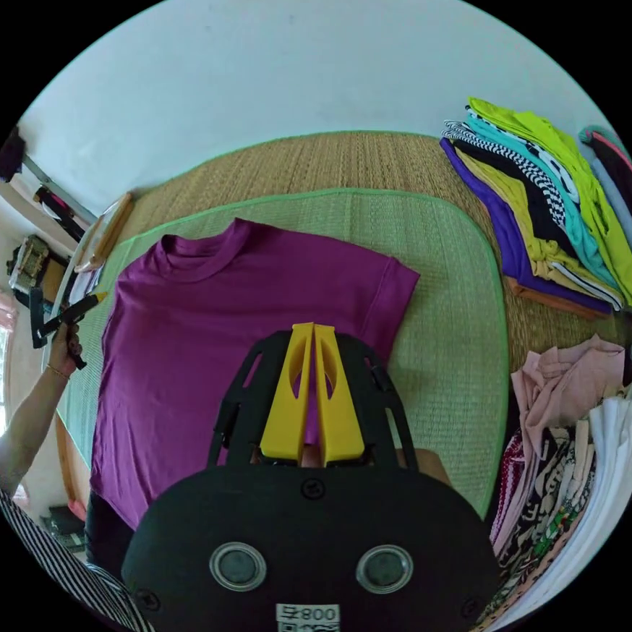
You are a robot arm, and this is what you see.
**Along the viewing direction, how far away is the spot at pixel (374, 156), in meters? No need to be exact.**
roughly 0.44 m

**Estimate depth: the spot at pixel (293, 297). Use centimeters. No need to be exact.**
roughly 33 cm

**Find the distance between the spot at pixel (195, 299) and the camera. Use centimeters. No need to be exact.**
roughly 37 cm

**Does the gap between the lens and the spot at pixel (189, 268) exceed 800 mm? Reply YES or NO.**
NO

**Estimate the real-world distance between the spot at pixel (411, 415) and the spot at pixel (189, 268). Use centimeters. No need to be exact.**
roughly 50 cm

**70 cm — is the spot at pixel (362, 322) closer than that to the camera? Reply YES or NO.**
YES

